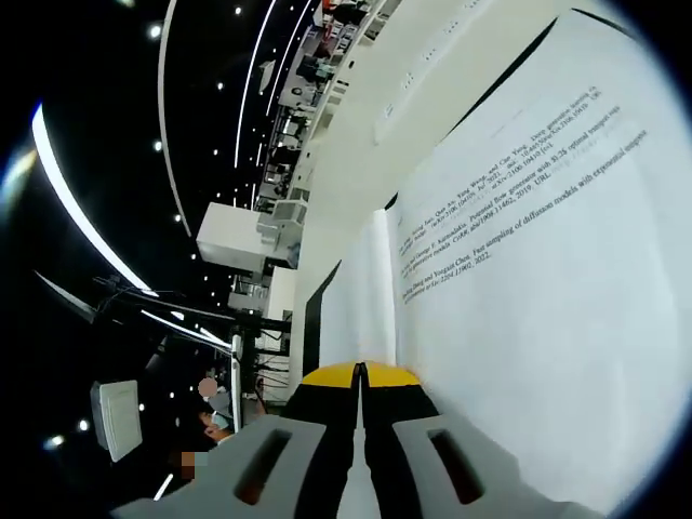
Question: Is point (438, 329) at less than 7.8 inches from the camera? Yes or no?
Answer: yes

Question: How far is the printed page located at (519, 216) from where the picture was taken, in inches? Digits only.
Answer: 2.4

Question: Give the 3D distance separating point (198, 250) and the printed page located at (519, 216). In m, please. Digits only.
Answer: 5.206

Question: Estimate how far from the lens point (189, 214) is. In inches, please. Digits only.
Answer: 137.9

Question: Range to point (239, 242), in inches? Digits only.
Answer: 155.0

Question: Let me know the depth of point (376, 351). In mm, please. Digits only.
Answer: 128

